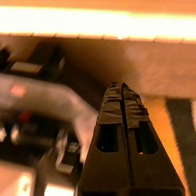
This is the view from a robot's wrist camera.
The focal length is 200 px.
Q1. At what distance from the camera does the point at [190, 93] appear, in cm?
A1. 68.4

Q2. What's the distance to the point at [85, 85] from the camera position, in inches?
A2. 19.9

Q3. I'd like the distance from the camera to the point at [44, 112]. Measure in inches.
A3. 19.3

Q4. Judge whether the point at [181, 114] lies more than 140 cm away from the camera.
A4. no

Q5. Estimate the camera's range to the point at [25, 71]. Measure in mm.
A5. 490

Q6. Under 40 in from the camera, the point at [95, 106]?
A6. yes

